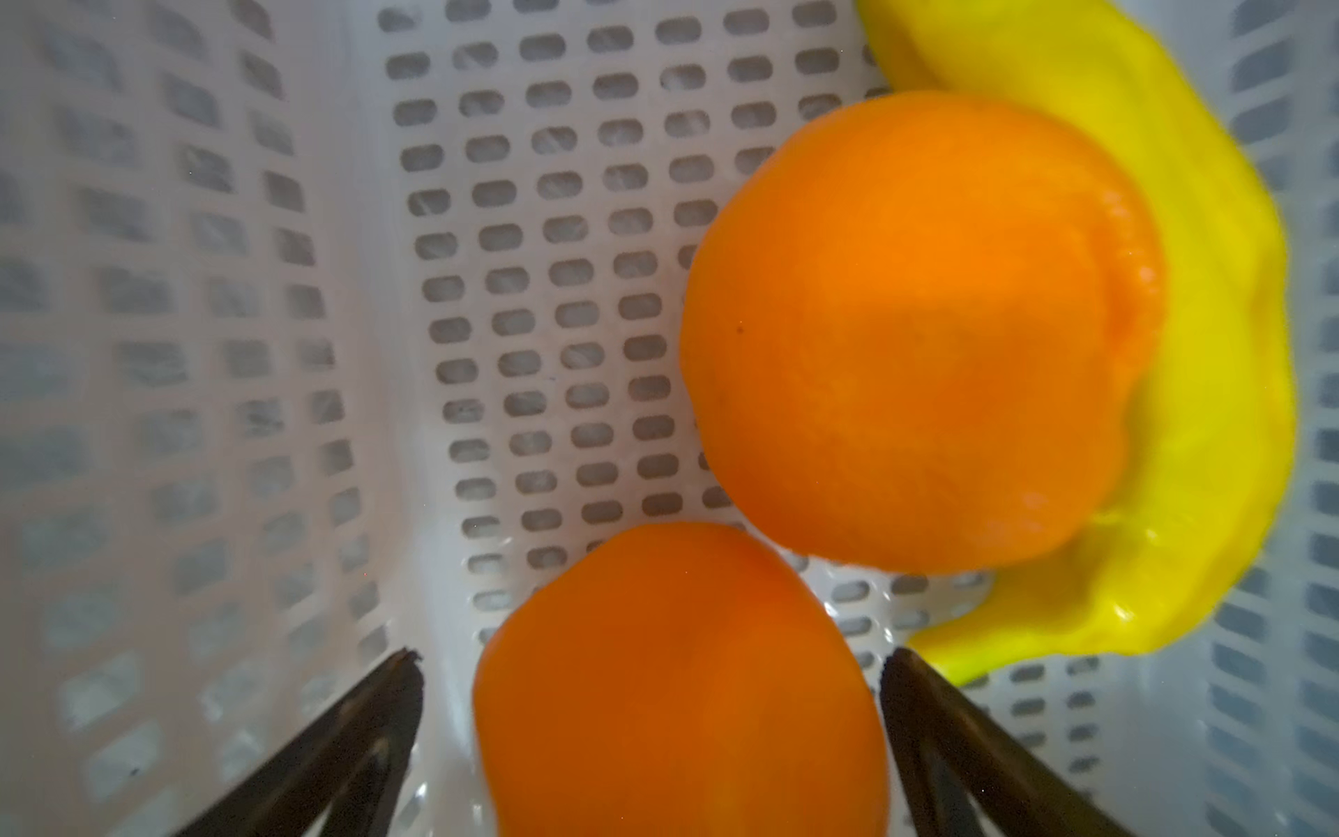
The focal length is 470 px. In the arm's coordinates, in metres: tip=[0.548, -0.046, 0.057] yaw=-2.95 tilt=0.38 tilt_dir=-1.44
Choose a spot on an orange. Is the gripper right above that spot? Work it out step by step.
Orange: at (923, 309)
Going straight down, the gripper lands at: (653, 598)
Gap right in the picture ≈ 0.036 m
Gap up in the picture ≈ 0.066 m
Picture right, in the arm's axes = (cos(yaw), sin(yaw)) = (cos(-2.95), sin(-2.95)) = (-0.982, -0.190)
Picture up, in the arm's axes = (-sin(yaw), cos(yaw)) = (0.190, -0.982)
Move = gap right * picture right + gap up * picture up = 0.036 * (-0.982, -0.190) + 0.066 * (0.190, -0.982) = (-0.023, -0.072) m
New position = tip + move = (0.548, -0.046) + (-0.023, -0.072) = (0.525, -0.118) m
Length of the move = sqrt((-0.023)^2 + (-0.072)^2) = 0.076 m
Lined up (within 0.02 m)? 0.076 >= 0.02, so no
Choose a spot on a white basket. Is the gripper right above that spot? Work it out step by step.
White basket: at (351, 222)
Going straight down, the gripper lands at: (653, 598)
Gap right in the picture ≈ -0.067 m
Gap up in the picture ≈ 0.089 m
Picture right, in the arm's axes = (cos(yaw), sin(yaw)) = (cos(-2.95), sin(-2.95)) = (-0.982, -0.190)
Picture up, in the arm's axes = (-sin(yaw), cos(yaw)) = (0.190, -0.982)
Move = gap right * picture right + gap up * picture up = -0.067 * (-0.982, -0.190) + 0.089 * (0.190, -0.982) = (0.083, -0.075) m
New position = tip + move = (0.548, -0.046) + (0.083, -0.075) = (0.631, -0.121) m
Length of the move = sqrt(0.083^2 + (-0.075)^2) = 0.112 m
Lined up (within 0.02 m)? 0.112 >= 0.02, so no
